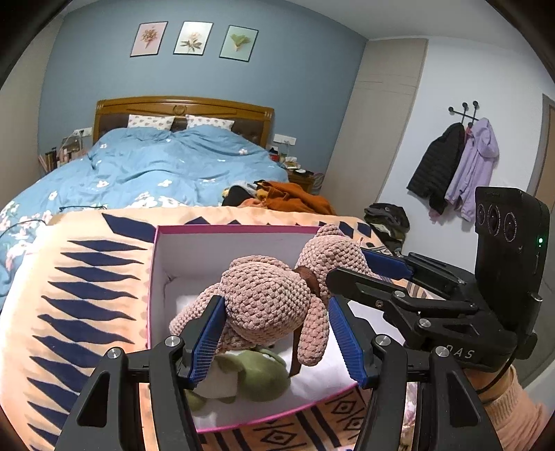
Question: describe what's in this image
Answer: A black gripper holds a knitted beige-pink stuffed toy over an open box in a bedroom, with a bed and hanging jackets in the background.

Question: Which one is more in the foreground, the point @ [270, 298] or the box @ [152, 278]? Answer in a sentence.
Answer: That's the point @ [270, 298].

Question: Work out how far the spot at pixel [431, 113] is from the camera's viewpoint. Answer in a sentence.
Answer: It's 44.2 inches away.

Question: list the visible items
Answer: knitted toys, open box, gripper, patterned cloth, bed, pillows, framed pictures, jackets on hooks

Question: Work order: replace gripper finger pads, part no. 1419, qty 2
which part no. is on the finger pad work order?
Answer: The part number is 1419.

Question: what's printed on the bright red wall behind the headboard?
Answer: That wall is blue-grey, not red, and it has three framed plant pictures hung on it.

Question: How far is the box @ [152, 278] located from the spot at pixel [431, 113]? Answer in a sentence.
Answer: They're about 76.4 inches apart.

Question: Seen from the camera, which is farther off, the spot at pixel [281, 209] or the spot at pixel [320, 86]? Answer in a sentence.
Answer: I think the spot at pixel [320, 86].

